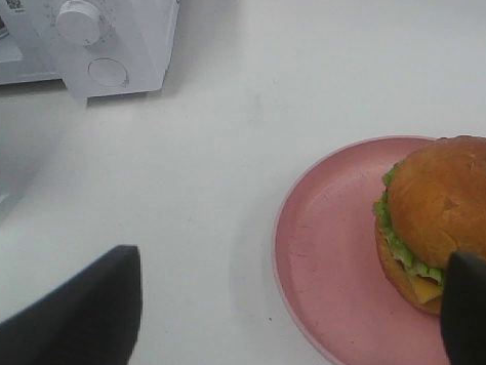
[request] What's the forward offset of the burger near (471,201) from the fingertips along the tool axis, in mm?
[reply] 169mm.
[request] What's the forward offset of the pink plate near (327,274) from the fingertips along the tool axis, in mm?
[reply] 223mm.
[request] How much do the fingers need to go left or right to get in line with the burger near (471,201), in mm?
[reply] Right 106mm.
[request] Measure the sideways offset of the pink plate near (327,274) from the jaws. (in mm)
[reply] Right 28mm.
